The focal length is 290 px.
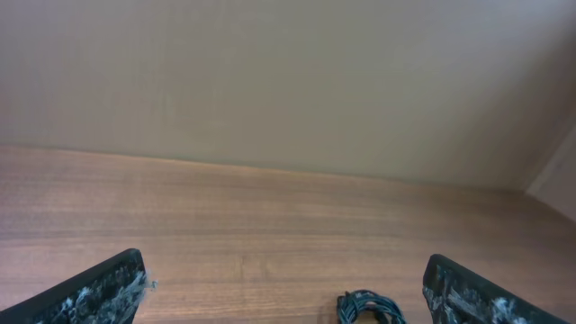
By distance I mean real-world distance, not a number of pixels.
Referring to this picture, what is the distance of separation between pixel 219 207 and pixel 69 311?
0.480 metres

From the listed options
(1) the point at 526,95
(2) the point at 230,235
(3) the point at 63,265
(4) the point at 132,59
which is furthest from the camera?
(1) the point at 526,95

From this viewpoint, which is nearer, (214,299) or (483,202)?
(214,299)

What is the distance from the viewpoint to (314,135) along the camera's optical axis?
69.8cm

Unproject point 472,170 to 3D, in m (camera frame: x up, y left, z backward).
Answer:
(-0.023, -0.546, -0.858)

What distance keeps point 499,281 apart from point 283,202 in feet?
1.383

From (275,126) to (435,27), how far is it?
0.409 metres

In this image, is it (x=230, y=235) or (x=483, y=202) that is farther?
(x=483, y=202)

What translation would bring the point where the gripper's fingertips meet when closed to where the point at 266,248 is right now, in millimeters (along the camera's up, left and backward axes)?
(-104, 34, -373)

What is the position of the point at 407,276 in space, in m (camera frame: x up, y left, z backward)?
(-0.189, -0.197, -0.482)

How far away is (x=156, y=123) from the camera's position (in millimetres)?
610

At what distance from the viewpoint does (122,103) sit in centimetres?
57.7

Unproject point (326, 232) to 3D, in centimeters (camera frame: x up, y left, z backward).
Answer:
(-12.9, -6.9, -53.9)

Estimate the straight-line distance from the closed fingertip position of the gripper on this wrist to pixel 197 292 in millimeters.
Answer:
329

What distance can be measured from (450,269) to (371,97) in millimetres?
643

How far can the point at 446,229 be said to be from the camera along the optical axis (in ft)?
2.086

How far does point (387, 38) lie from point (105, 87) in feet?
1.902

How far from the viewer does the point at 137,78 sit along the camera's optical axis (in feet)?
1.841

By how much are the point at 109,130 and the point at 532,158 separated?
1.156 m

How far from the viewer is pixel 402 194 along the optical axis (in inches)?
29.02

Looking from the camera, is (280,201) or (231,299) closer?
(231,299)

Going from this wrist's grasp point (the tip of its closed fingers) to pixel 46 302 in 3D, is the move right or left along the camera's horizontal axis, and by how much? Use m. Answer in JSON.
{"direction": "left", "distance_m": 0.049}

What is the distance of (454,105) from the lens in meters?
0.736

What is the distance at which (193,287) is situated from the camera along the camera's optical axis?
376mm

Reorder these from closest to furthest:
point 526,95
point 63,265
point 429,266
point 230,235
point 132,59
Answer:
1. point 429,266
2. point 63,265
3. point 230,235
4. point 132,59
5. point 526,95

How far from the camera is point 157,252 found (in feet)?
1.355

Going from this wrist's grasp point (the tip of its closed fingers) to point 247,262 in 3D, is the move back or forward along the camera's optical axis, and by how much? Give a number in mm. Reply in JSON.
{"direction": "forward", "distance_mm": 339}
